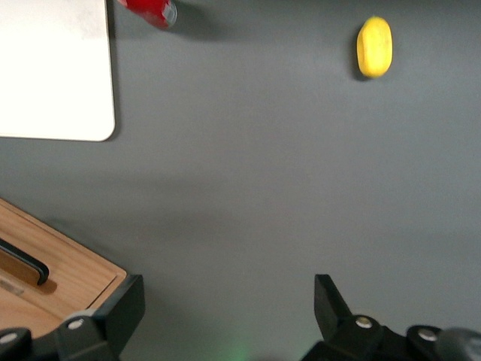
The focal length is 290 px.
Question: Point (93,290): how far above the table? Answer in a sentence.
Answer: It's 8.6 cm up.

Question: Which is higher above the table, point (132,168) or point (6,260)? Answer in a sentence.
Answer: It's point (6,260).

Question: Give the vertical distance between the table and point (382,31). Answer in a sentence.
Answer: Its height is 4.5 cm.

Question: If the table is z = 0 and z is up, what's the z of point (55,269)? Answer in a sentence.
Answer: Its height is 8.6 cm.

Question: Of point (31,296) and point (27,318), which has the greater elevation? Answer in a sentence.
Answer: Point (27,318) is higher.

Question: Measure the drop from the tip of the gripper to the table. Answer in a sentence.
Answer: I'd estimate 38.6 cm.

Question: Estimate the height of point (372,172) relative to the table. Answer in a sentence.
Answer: Its height is 0.0 cm.

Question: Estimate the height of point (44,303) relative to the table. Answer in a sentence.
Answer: It's 15.3 cm up.

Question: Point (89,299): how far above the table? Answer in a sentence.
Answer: Its height is 10.8 cm.

